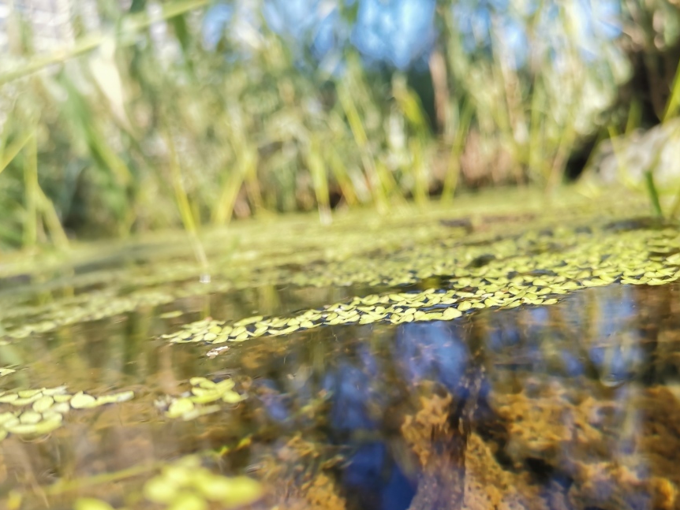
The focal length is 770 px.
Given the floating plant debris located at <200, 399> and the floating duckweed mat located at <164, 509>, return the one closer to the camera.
the floating duckweed mat

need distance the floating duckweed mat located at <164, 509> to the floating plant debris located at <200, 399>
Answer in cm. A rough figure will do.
3 centimeters

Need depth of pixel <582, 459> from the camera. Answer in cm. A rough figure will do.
11 centimeters

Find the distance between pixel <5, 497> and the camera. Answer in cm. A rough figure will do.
11 centimeters

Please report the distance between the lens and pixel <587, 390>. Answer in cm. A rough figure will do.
12 centimeters

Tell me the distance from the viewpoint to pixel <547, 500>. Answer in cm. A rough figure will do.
10 centimeters

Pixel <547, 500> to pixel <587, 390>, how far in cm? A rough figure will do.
3 centimeters

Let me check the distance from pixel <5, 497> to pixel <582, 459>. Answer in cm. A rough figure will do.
8 centimeters

